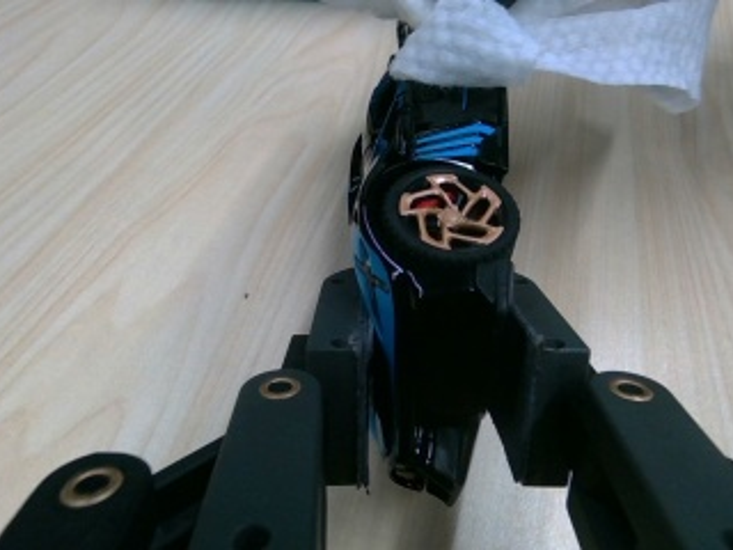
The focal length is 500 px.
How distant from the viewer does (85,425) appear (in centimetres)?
12.3

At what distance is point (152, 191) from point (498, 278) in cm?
14.4

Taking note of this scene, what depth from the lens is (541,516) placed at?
11.0 cm

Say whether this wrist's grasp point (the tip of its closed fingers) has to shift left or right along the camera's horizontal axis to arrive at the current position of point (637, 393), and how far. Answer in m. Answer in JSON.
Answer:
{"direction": "right", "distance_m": 0.025}

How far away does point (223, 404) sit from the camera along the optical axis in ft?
0.416

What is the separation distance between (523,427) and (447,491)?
0.063 ft

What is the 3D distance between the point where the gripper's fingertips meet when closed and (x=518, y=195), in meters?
0.084

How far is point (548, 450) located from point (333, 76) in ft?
0.634

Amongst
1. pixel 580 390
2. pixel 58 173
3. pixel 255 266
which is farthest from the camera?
pixel 58 173

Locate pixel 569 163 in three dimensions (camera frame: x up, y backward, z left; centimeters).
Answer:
(4.3, -18.8, -7.8)

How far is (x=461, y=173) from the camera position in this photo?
7.3cm

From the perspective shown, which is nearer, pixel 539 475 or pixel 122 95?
pixel 539 475

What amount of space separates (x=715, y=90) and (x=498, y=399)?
0.739 ft

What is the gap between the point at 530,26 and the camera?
0.100 meters

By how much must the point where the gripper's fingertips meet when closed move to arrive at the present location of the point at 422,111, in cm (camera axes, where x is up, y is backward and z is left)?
(3.5, 3.0, 0.3)

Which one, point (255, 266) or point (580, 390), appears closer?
point (580, 390)

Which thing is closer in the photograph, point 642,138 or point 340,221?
point 340,221

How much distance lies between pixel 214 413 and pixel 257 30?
199 mm

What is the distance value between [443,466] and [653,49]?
100mm

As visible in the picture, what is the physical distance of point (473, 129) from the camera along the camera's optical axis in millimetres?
81

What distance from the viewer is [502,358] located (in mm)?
80

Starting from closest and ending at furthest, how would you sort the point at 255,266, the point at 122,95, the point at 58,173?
the point at 255,266, the point at 58,173, the point at 122,95

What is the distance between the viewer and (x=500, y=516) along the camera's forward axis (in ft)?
0.362

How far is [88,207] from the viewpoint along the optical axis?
0.171 m

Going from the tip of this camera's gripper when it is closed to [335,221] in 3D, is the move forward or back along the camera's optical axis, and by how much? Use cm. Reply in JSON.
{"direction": "forward", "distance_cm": 5.4}

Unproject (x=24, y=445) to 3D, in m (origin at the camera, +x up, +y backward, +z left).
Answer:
(-0.041, -0.120, 0.082)

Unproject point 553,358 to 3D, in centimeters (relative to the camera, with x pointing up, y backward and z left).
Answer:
(-1.2, -7.0, -2.7)
